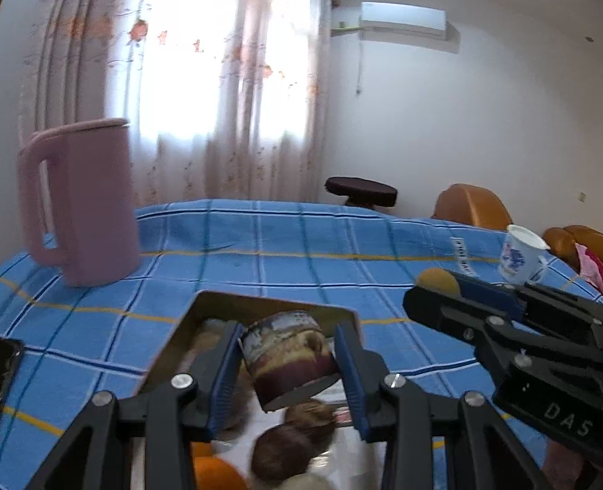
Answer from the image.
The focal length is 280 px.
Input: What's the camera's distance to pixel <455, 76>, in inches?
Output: Roughly 74.6 inches
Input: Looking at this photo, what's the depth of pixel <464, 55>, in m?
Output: Roughly 1.773 metres
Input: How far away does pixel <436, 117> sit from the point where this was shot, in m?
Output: Roughly 2.122 metres
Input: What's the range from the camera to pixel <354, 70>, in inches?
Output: Roughly 88.1 inches
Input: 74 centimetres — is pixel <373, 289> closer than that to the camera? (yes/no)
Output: Yes
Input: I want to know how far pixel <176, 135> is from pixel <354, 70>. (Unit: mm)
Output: Roughly 1978 millimetres
